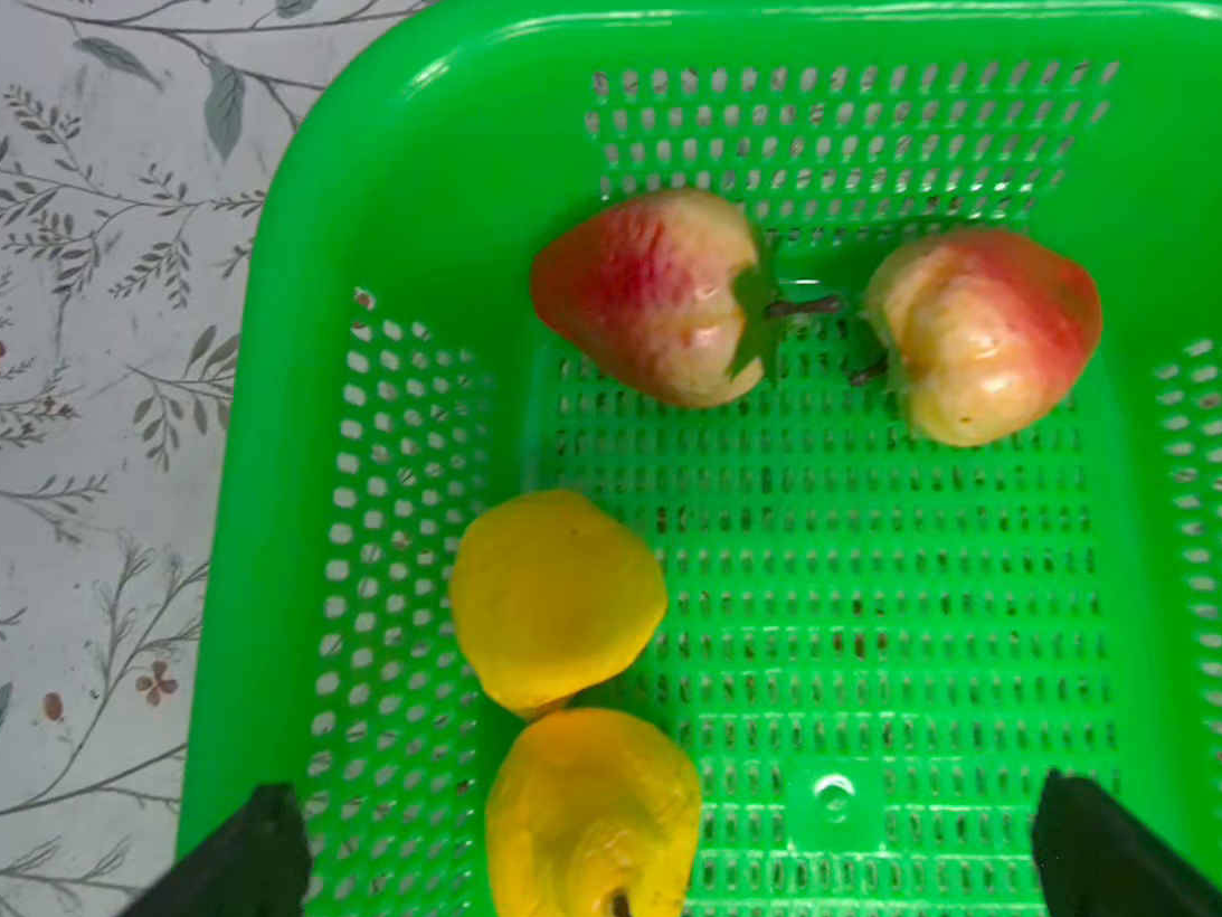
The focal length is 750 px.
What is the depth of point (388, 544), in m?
0.18
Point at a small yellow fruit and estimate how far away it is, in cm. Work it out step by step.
Location: (556, 586)
Endpoints: (458, 642), (645, 543)
Apparent span = √((645 - 458)² + (642 - 543)²) = 212 px
True span ≈ 5.3 cm
Depth = focal length · true span / apparent span = 750 · 5.3 / 212 = 18.8 cm
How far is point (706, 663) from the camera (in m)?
0.23
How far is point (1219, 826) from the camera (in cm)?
20.6
